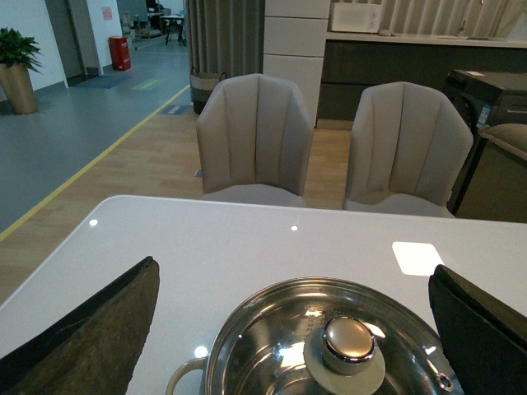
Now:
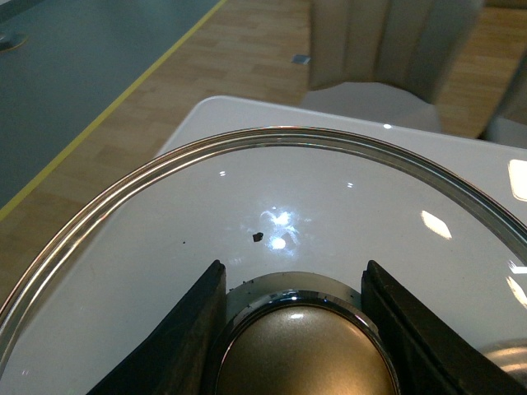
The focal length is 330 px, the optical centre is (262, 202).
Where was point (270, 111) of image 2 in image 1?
[161, 203]
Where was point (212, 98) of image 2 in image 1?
[113, 197]
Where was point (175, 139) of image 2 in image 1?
[80, 229]
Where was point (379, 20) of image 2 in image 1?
[250, 139]
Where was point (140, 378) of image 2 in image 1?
on the gripper
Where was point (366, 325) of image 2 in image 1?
on the gripper
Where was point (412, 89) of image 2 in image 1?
[284, 186]
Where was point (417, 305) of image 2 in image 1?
on the gripper
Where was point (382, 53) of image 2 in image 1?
[258, 162]
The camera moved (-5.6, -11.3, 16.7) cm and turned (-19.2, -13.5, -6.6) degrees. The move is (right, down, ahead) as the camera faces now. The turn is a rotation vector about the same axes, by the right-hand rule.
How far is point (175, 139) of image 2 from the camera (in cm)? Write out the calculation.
Same point in image 1: (80, 229)
Lens distortion: small
Without the rotation = (80, 229) rotated by (19.2, 13.5, 6.6) degrees = (171, 103)
Shift in y = 103 − 139 = -36 px
Pixels from centre = 103 − 202 = -99 px
Depth = (focal length × move down − pixels from centre × move ahead) / shift = (330 × (-11.3) − (-99) × 16.7) / (-36) = (-3729 − (-1653.3)) / (-36) = -2075.7 / (-36) = 57.7 cm
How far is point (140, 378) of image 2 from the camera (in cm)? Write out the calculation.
Same point in image 1: it moves with the camera, so can't triangulate
Estimated depth ≈ 5.7 cm
